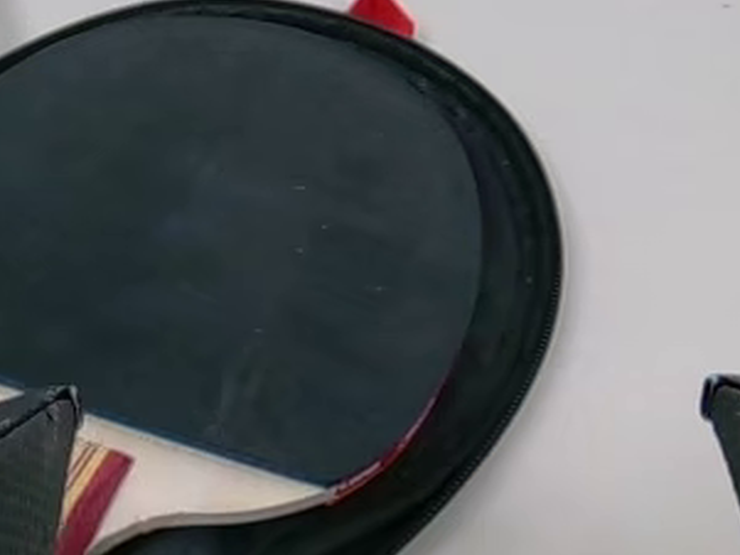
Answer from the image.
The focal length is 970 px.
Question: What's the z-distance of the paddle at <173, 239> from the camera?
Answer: Approximately 25.5cm.

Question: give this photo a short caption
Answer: table tennis paddle on its case

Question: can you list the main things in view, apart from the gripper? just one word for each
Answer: paddle, case

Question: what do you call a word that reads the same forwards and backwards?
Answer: a palindrome

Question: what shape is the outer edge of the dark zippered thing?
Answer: rounded, like a wide curve

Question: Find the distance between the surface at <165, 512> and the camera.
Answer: Looks like 20.3cm.

